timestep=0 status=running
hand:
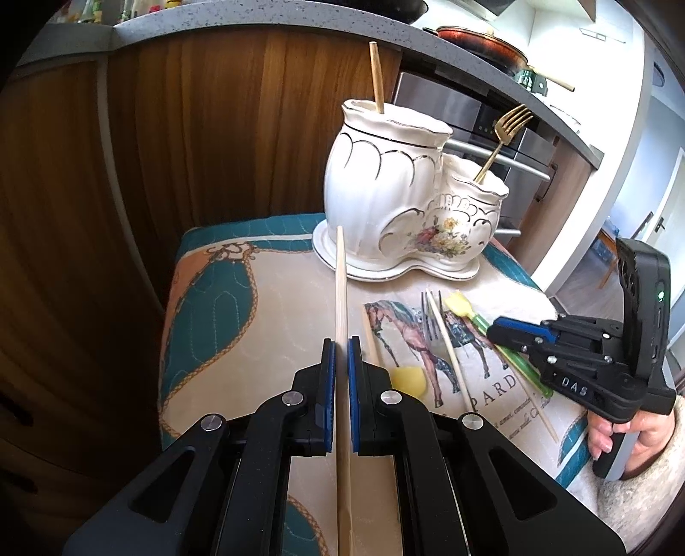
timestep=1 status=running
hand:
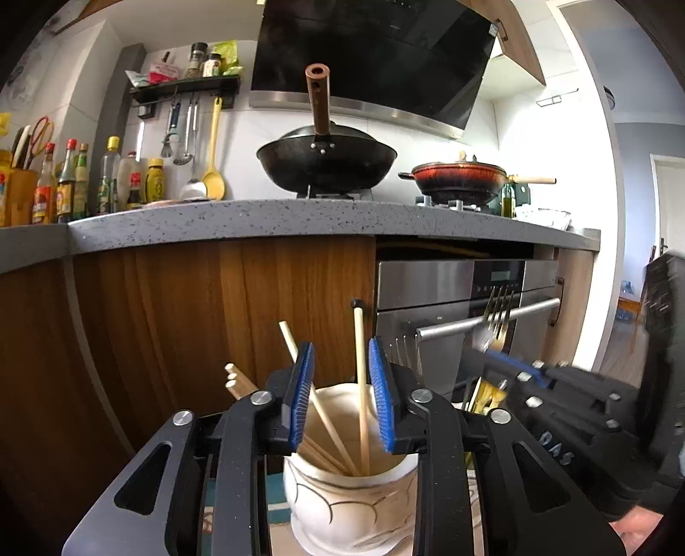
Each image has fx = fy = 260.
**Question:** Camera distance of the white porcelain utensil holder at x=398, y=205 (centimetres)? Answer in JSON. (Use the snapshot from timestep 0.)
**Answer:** {"estimate_cm": 17.9}

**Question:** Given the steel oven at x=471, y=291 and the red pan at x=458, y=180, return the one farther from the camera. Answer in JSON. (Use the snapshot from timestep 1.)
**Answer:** {"estimate": "red pan"}

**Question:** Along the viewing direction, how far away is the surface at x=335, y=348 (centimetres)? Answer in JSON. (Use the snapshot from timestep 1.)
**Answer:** {"estimate_cm": 38.8}

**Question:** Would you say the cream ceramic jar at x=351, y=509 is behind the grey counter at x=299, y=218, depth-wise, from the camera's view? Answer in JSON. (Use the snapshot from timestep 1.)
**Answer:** {"estimate": false}

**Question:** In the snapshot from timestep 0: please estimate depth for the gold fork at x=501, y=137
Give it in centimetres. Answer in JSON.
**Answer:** {"estimate_cm": 22.2}

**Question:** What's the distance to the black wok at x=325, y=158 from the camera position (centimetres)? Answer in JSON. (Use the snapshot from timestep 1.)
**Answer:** {"estimate_cm": 50.4}

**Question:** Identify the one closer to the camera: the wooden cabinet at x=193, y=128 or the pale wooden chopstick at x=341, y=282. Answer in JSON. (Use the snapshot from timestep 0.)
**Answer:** {"estimate": "pale wooden chopstick"}

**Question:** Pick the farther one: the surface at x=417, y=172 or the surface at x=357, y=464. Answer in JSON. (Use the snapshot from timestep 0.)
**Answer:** {"estimate": "surface at x=417, y=172"}

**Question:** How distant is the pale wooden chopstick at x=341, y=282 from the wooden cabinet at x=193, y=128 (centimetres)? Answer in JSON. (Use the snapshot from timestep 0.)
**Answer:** {"estimate_cm": 35.7}

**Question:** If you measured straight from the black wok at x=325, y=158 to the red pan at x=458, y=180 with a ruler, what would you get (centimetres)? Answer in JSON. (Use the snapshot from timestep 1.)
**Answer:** {"estimate_cm": 40.2}

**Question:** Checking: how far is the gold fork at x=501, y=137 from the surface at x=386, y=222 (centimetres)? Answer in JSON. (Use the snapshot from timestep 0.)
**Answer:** {"estimate_cm": 19.1}

